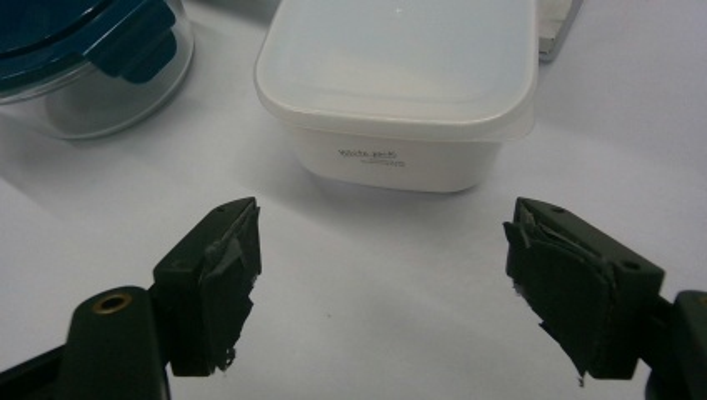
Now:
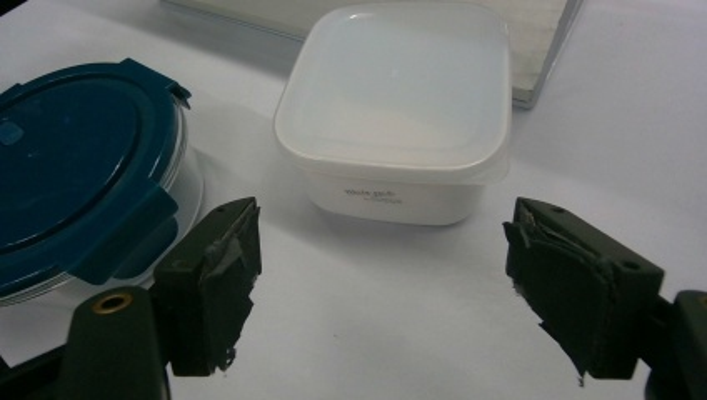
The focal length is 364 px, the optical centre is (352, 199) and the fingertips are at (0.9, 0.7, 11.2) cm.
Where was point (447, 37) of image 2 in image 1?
out of view
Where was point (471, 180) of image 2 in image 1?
[486, 138]
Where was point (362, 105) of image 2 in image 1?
[359, 49]
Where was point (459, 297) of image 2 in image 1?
[469, 272]
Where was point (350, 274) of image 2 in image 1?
[346, 246]
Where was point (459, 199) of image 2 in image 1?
[472, 160]
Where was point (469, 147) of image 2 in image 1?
[486, 99]
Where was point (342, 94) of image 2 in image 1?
[336, 36]
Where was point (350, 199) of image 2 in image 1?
[346, 161]
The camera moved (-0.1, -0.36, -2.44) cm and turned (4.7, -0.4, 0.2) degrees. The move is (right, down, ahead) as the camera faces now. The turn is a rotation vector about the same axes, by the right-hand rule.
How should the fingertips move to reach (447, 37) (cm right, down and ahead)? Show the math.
In image 1: out of view, so can't triangulate
Depth ≈ 19.5 cm
Right of the camera = (x - centre x) × depth / focal length = (447 - 352) × 19.5 / 364 = 5.1 cm
Down from the camera = (y - centre y) × depth / focal length = (37 - 199) × 19.5 / 364 = -8.7 cm
From the fingertips = (right, down, depth) - fingertips = (5.1, -8.7, 19.5) - (0.9, 0.7, 11.2) = (4.2, -9.4, 8.3) cm
Between the fingers? no
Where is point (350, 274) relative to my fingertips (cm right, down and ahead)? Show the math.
In image 1: (346, 246)
Lens distortion: small
Without the rotation = (346, 246) rotated by (-4.7, 0.4, -0.2) degrees = (349, 277)
Shift in y = 277 - 274 = 3 px, too small to triangulate
Depth ≈ 20.2 cm
Right of the camera = (x - centre x) × depth / focal length = (350 - 352) × 20.2 / 364 = -0.1 cm
Down from the camera = (y - centre y) × depth / focal length = (274 - 199) × 20.2 / 364 = 4.2 cm
From the fingertips = (right, down, depth) - fingertips = (-0.1, 4.2, 20.2) - (0.9, 0.7, 11.2) = (-1.0, 3.5, 9.0) cm
Between the fingers? no
